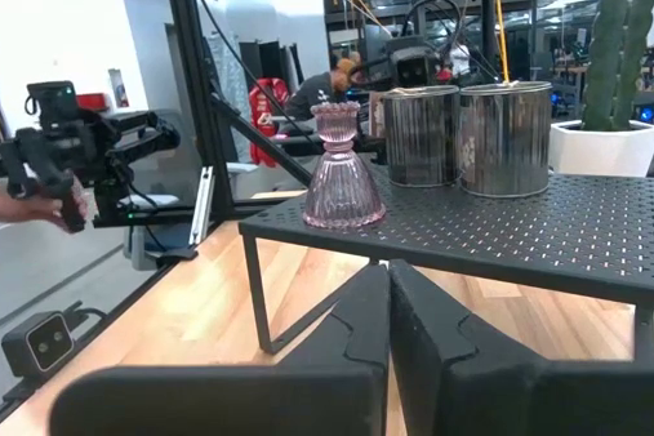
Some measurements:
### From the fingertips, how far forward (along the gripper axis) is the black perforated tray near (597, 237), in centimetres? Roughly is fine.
around 14 centimetres

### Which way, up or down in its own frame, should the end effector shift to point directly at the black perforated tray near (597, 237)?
down

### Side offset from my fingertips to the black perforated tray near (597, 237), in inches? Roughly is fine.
6 inches right

